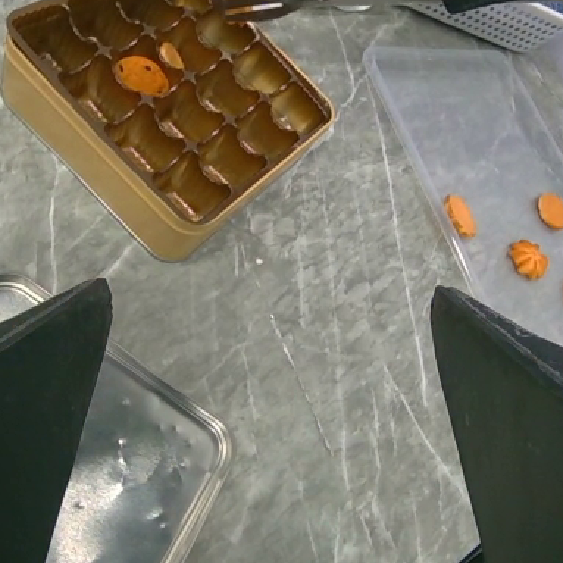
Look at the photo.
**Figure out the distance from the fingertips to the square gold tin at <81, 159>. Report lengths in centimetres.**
27.1cm

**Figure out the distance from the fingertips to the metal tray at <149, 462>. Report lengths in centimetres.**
24.1cm

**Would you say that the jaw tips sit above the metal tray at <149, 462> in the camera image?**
yes

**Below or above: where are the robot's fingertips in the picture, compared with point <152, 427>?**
above

